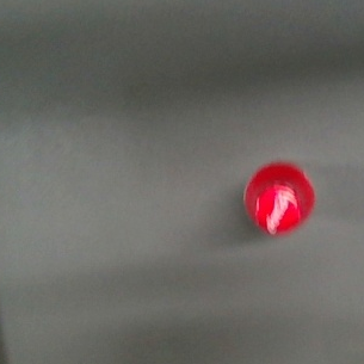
Q: Depth to the spot at pixel (190, 284), please.
A: ~17.6 inches
Q: Determine whether the red disc at (280, 198) is located at a distance greater than 4 inches from the camera. (Y/N)
A: Y
Q: Does the spot at pixel (275, 185) fall at a range of less than 5.6 inches from the camera? (Y/N)
A: N
Q: How far off is the spot at pixel (37, 22) from whoever took this picture?
A: ~18.1 inches
Q: Tell me the distance between the camera and the spot at pixel (345, 3).
A: ~16.0 inches
